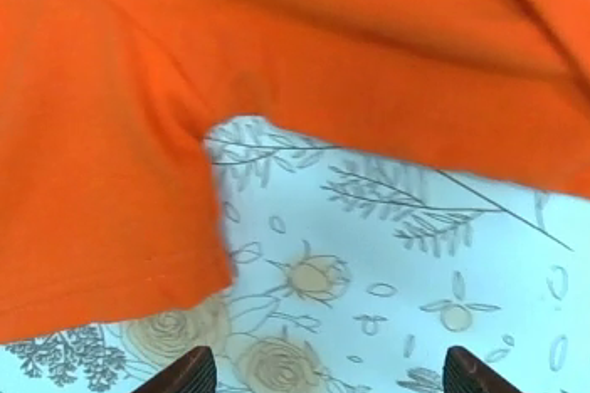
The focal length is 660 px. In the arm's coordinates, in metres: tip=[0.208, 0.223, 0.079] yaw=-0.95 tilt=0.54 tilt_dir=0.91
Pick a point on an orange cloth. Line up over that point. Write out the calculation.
Orange cloth: pixel (24, 39)
Spot straight below the gripper: (366, 265)
Offset right in the picture ≈ -0.102 m
Offset up in the picture ≈ 0.069 m
Picture right, in the arm's axes = (cos(yaw), sin(yaw)) = (cos(-0.95), sin(-0.95)) = (0.582, -0.813)
Picture up, in the arm's axes = (-sin(yaw), cos(yaw)) = (0.813, 0.582)
Move = offset right × picture right + offset up × picture up = -0.102 × (0.582, -0.813) + 0.069 × (0.813, 0.582) = (-0.003, 0.123) m
Target = tip + move = (0.208, 0.223) + (-0.003, 0.123) = (0.205, 0.346) m
Distance to move = √((-0.003)² + 0.123²) = 0.123 m
Lined up already (within 0.02 m)? 0.123 ≥ 0.02, so no
